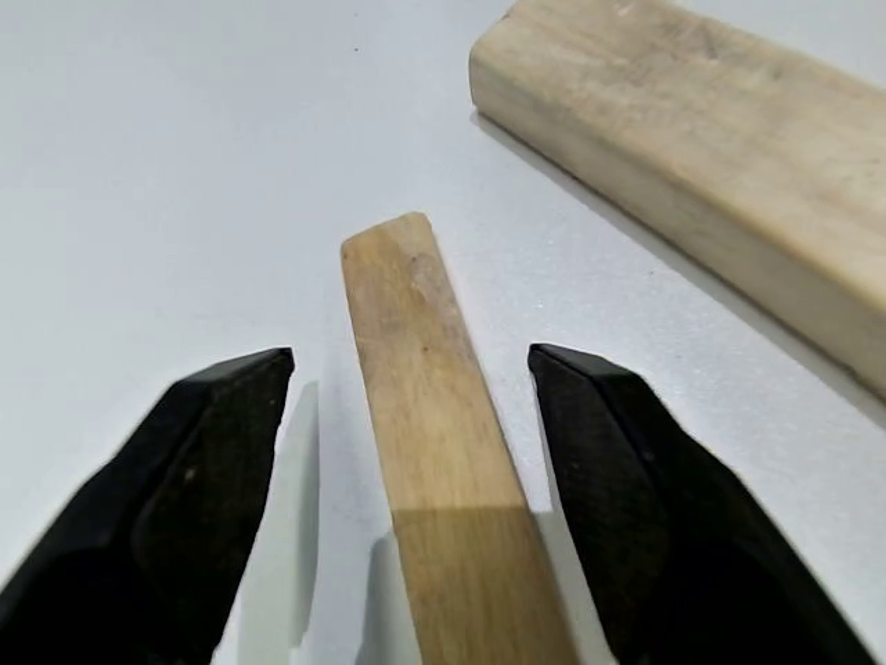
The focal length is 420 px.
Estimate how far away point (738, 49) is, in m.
0.094
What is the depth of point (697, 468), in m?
0.056
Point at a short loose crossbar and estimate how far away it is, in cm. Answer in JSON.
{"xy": [429, 456], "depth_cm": 8.7}
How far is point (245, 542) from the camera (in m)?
0.074
